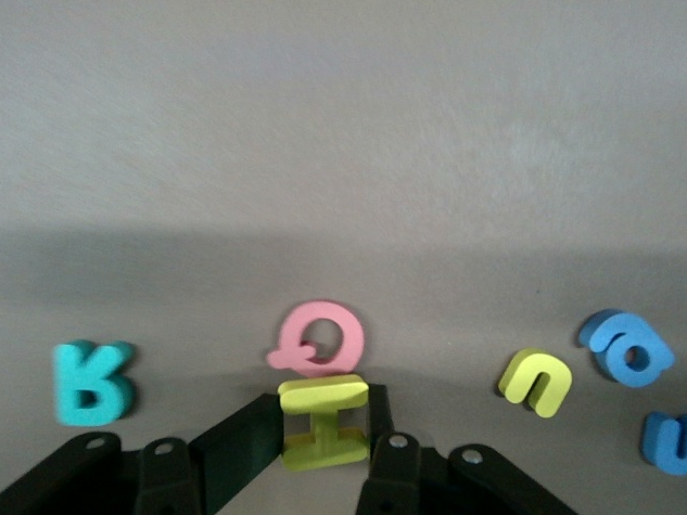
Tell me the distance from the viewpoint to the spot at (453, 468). 0.106 m
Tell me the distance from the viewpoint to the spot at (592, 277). 0.170 m
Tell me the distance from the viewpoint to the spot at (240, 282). 0.169 m
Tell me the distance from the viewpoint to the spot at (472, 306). 0.171 m
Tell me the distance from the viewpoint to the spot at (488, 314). 0.171 m
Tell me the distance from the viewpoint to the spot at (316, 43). 0.160 m
